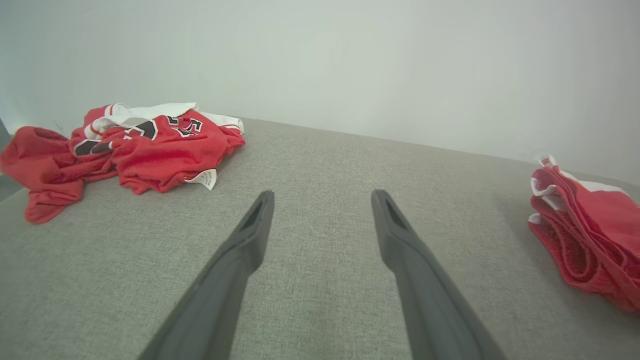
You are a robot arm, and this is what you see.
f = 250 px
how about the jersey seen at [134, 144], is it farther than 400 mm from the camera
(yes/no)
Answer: No.
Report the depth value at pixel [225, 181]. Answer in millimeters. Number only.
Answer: 273
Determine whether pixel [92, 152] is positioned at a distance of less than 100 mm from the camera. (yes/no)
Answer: No.
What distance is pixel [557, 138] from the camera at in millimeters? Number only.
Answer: 599
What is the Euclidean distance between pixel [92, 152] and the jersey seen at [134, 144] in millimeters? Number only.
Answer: 57
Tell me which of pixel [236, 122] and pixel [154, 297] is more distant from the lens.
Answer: pixel [236, 122]
